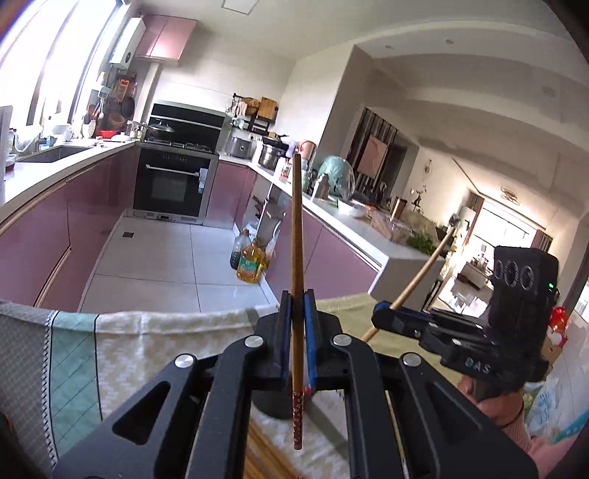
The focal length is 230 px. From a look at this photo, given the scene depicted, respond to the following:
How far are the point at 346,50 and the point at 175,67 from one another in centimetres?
188.1

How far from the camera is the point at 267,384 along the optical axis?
0.066 m

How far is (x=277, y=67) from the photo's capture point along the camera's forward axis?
2308mm

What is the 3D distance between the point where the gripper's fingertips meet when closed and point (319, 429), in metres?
0.257

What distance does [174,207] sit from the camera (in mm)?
2121

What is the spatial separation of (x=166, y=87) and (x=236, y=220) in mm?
1836

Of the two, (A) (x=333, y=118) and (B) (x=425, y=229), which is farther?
(B) (x=425, y=229)

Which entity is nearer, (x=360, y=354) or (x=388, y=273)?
(x=360, y=354)

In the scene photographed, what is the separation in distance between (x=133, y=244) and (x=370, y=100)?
3.622 m

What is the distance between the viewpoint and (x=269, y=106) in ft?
8.212

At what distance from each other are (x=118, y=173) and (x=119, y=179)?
7.8 cm

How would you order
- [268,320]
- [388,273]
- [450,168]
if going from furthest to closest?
1. [450,168]
2. [388,273]
3. [268,320]

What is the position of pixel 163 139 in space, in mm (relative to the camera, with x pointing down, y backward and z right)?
(-1001, -1855, -1339)

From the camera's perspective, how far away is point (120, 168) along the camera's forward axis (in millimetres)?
1411

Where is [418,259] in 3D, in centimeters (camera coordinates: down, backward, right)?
(9.2, -89.7, 54.4)

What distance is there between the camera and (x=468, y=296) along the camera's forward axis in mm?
3546

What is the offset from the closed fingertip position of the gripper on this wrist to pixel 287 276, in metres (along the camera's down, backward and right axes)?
(0.198, -1.272, -0.050)

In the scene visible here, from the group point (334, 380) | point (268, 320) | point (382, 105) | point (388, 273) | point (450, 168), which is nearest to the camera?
point (334, 380)

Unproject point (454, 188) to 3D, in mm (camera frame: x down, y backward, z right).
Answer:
(-1402, -5134, 4447)

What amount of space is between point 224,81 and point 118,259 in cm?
223.9

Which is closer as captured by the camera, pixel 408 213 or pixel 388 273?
pixel 388 273

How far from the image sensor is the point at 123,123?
1.682 metres

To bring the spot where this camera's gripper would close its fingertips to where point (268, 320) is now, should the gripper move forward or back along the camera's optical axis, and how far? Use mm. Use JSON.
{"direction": "back", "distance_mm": 32}

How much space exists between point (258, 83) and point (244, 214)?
1.696 m

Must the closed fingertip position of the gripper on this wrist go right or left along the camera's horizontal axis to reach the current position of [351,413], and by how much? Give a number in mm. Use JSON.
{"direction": "right", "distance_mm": 17}

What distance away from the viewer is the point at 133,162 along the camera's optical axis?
1675mm

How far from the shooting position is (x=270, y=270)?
162.1 cm
